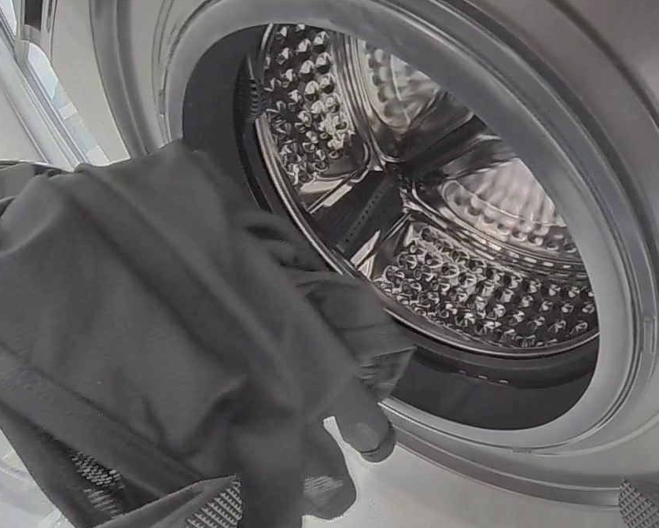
What distance separates the garment at 134,335 from the camera? Report lengths in mm. -> The garment at 134,335 sits 127 millimetres from the camera.
The surface at 59,371 is how far from the camera? Report lengths in mm. -> In this image, the depth of the surface at 59,371 is roughly 112 millimetres.
I want to know how far the surface at 288,523 is from the camera. Report lengths in mm. -> The depth at the surface at 288,523 is 136 millimetres.
Next: the surface at 124,100 or the surface at 404,183, which is closer to the camera? -> Of the two, the surface at 124,100 and the surface at 404,183, the one nearest the camera is the surface at 124,100.
Q: distance between the surface at 528,115 and the garment at 134,335? Report lengths in mm. -> The straight-line distance between the surface at 528,115 and the garment at 134,335 is 135 millimetres.
How long would a straight line from the surface at 404,183 to the surface at 288,523 be? Report lengths in mm. -> In the real scene, the surface at 404,183 and the surface at 288,523 are separated by 498 millimetres, point to point.
